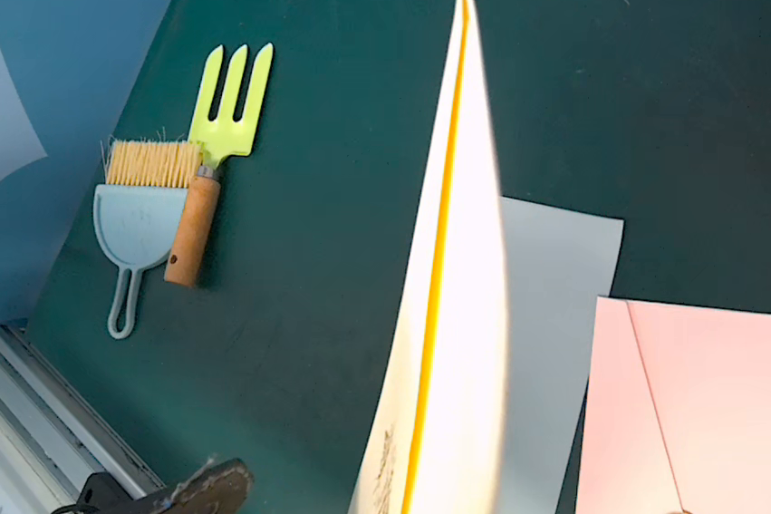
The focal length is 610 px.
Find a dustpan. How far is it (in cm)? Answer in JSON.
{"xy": [134, 212], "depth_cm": 51.9}
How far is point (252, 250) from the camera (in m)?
0.465
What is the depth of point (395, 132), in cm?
42.8
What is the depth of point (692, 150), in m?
0.340
